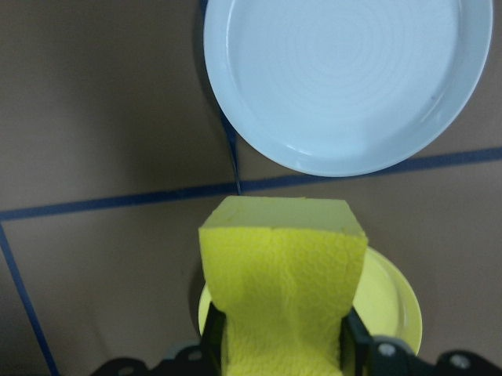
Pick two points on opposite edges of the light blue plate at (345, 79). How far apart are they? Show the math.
Actual size ≈ 18.3 cm
Edges: (214, 96), (470, 96)
Size in pixels = 470 - 214 = 256 px
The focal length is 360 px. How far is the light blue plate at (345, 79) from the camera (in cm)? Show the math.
Depth = focal length · actual size / size in pixels = 360 · 18.3 / 256 = 25.7 cm
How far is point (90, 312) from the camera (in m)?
0.366
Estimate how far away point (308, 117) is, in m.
0.278
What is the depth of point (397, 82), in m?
0.262
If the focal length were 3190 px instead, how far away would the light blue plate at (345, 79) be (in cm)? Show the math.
Depth = focal length · actual size / size in pixels = 3190 · 18.3 / 256 = 228.0 cm
